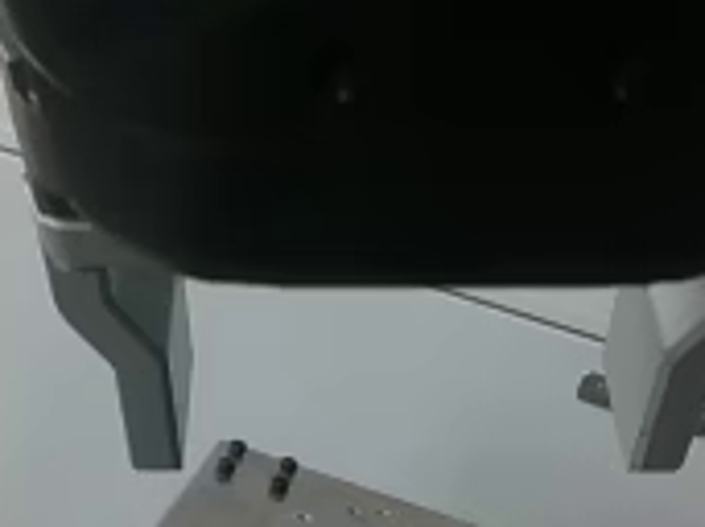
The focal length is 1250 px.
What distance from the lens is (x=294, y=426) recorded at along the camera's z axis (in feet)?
3.80

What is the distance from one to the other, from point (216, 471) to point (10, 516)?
65.8 cm

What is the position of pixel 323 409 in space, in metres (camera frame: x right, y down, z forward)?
(-0.027, 0.135, 1.151)

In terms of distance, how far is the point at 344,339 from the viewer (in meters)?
1.13

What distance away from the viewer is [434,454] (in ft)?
3.75

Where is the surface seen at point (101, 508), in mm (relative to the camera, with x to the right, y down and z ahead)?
(-248, 241, 1212)

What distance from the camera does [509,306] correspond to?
1.12 metres

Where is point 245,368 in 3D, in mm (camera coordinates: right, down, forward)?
(-99, 97, 1152)

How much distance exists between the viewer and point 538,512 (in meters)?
1.14

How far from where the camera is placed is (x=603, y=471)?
3.693 ft

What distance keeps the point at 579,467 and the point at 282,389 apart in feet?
0.92

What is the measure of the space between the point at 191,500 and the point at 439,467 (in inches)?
22.27

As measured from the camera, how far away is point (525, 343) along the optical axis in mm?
1112

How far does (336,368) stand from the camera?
3.737 ft

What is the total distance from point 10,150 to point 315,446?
393 millimetres

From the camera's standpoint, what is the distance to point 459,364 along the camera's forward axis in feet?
3.68
